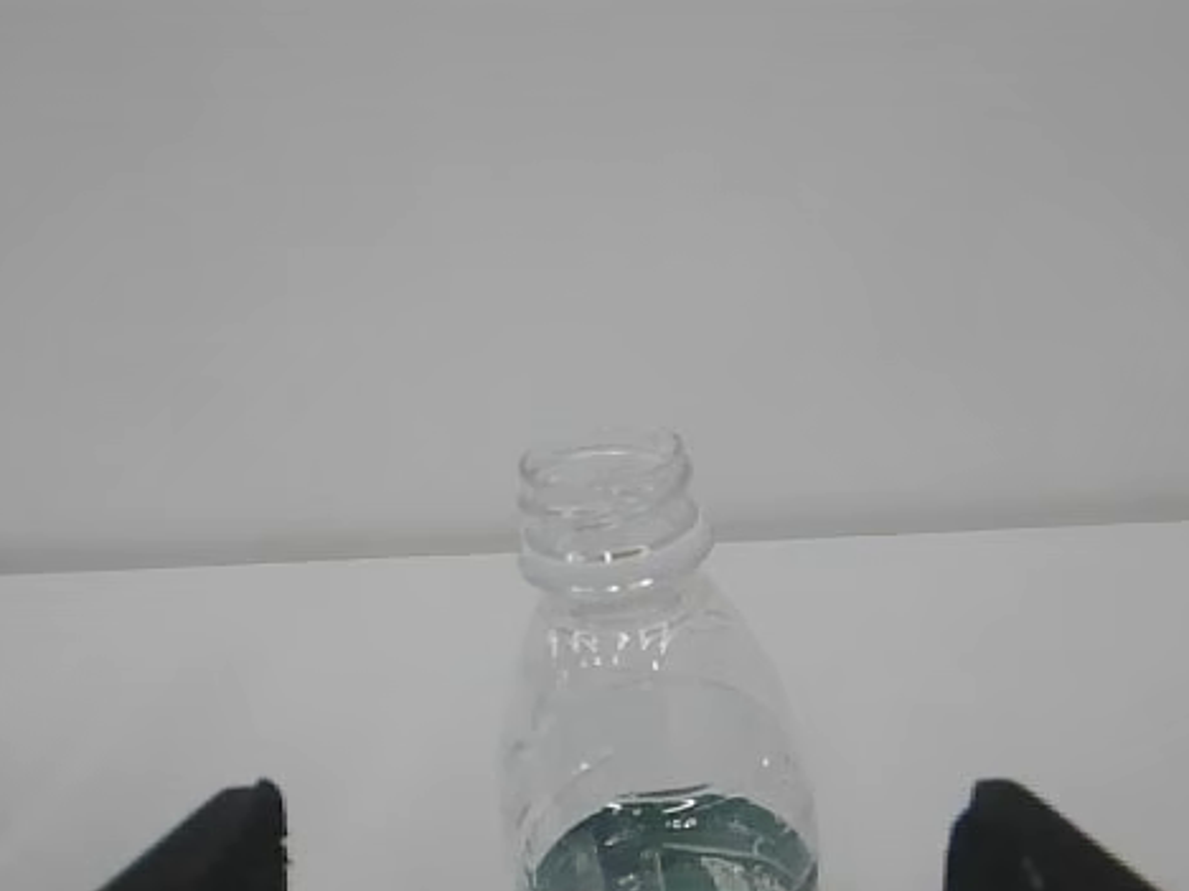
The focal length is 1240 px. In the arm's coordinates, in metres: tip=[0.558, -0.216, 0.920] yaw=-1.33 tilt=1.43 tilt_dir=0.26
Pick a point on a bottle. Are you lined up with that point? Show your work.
Bottle: pixel (664, 889)
Spot straight below the gripper: below the picture
Gap right in the picture ≈ 0.002 m
Gap up in the picture ≈ 0.064 m
Picture right, in the arm's axes = (cos(yaw), sin(yaw)) = (cos(-1.33), sin(-1.33)) = (0.238, -0.971)
Picture up, in the arm's axes = (-sin(yaw), cos(yaw)) = (0.971, 0.238)
Move = gap right × picture right + gap up × picture up = 0.002 × (0.238, -0.971) + 0.064 × (0.971, 0.238) = (0.063, 0.013) m
New position = tip + move = (0.558, -0.216) + (0.063, 0.013) = (0.621, -0.203) m
Distance to move = √(0.063² + 0.013²) = 0.064 m
Lined up (within 0.02 m)? 0.064 ≥ 0.02, so no
